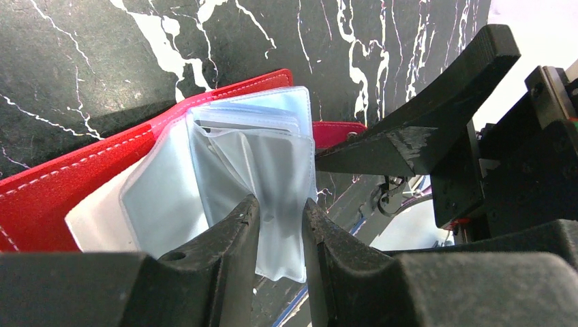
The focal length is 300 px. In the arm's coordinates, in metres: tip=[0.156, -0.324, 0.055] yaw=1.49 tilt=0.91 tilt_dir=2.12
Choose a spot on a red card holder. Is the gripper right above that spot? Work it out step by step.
Red card holder: at (43, 192)
Going straight down, the gripper lands at: (278, 201)
Gap right in the image ≈ -0.085 m
Gap up in the image ≈ 0.023 m
Image right, in the arm's axes = (cos(yaw), sin(yaw)) = (cos(1.49), sin(1.49)) = (0.081, 0.997)
Image up, in the arm's axes = (-sin(yaw), cos(yaw)) = (-0.997, 0.081)
Move = gap right × image right + gap up × image up = -0.085 × (0.081, 0.997) + 0.023 × (-0.997, 0.081) = (-0.030, -0.083) m
Target = tip + move = (0.156, -0.324) + (-0.030, -0.083) = (0.126, -0.407) m
Distance to move = √((-0.030)² + (-0.083)²) = 0.088 m
Lined up (within 0.02 m)? 0.088 ≥ 0.02, so no
